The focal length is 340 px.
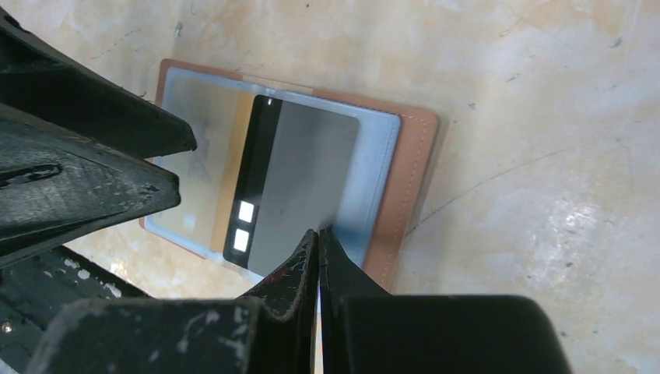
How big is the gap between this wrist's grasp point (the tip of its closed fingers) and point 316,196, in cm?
1.9

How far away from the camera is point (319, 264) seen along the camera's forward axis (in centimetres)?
10.8

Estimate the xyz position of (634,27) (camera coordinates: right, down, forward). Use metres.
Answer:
(0.105, -0.056, 0.115)

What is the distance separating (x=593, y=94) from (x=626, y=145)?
21mm

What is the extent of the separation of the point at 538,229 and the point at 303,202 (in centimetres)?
9.9

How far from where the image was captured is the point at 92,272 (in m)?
0.240

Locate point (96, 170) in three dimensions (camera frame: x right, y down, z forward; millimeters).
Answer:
(-75, -6, 106)

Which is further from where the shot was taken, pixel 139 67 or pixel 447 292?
pixel 139 67

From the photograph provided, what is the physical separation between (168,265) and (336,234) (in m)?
0.120

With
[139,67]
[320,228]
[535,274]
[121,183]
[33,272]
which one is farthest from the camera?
[33,272]

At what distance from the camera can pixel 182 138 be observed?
16.4cm

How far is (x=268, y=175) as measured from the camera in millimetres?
167

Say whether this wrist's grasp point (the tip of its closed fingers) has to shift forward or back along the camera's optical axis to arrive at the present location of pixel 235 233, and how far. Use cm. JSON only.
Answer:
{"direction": "forward", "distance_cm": 2.8}

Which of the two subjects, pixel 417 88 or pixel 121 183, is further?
pixel 417 88

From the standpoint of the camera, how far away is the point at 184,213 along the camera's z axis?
0.192 m

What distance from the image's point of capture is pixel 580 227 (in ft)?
0.411

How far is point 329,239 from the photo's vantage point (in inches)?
5.02

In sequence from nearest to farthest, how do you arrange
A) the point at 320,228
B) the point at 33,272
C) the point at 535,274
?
1. the point at 535,274
2. the point at 320,228
3. the point at 33,272

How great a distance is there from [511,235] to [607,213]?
0.033 meters

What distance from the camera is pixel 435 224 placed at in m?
0.145

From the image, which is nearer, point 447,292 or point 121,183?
point 121,183

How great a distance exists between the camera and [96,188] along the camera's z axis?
10.9 cm

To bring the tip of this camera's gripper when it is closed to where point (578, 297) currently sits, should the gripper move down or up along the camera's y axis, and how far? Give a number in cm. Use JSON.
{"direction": "down", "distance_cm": 2.1}

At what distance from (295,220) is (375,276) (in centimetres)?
4.6

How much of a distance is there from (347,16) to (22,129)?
0.420ft

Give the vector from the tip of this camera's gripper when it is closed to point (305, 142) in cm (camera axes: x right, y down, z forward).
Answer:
(-0.8, -4.2, 0.9)

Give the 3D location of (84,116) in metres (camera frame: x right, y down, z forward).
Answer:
(-0.109, -0.032, 0.147)
